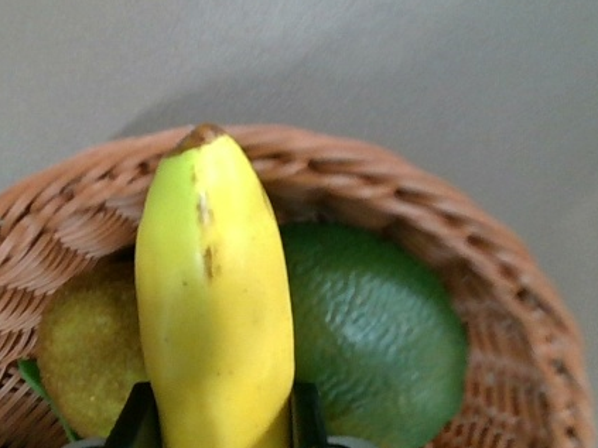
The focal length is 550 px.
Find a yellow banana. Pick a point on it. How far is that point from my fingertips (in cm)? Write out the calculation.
Where the fingertips would meet: at (224, 410), depth ≈ 16.4 cm
Yellow banana: at (217, 310), depth ≈ 12.0 cm
Ahead = object depth − fingertip depth = 12.0 − 16.4 = -4.4 cm
Right of the fingertips ≈ 0.1 cm
Down from the fingertips ≈ -3.8 cm
Straight-line distance = √(ahead² + right² + down²) = √((-4.4)² + 0.1² + (-3.8)²) = 5.8 cm
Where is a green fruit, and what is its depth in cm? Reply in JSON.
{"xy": [378, 328], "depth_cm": 15.5}
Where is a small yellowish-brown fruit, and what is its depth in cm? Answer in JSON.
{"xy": [89, 358], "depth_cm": 16.7}
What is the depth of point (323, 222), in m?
0.175
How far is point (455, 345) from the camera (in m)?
0.165
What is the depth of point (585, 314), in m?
0.246
